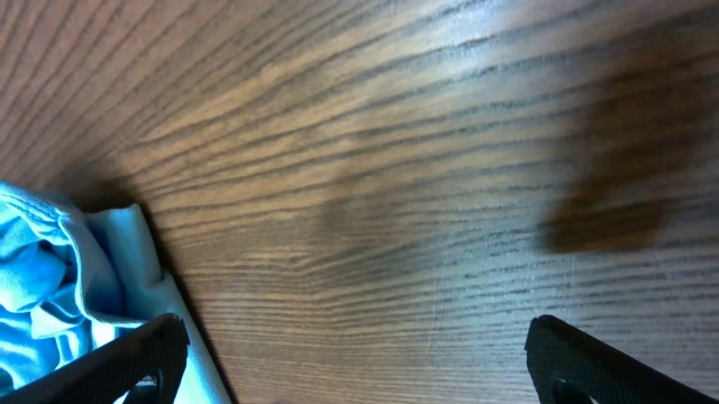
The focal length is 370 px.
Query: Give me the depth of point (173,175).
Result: ~17.2cm
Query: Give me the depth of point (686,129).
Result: ~8.5cm
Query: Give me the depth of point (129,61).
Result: ~15.4cm
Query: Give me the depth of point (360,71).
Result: ~11.3cm
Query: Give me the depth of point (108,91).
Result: ~16.8cm
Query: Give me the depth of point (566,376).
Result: ~7.8cm
